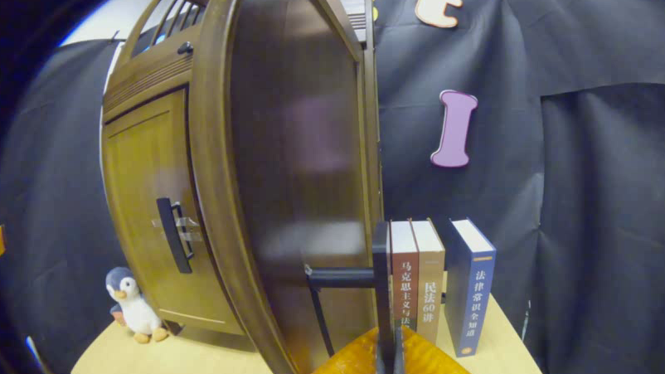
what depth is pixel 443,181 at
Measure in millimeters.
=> 887 millimeters
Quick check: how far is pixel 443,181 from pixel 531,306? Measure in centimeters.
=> 72 centimeters
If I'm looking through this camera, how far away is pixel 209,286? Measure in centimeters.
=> 43 centimeters
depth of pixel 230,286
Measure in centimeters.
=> 10 centimeters
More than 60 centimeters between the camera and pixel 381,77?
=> Yep
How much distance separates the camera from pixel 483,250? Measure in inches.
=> 13 inches
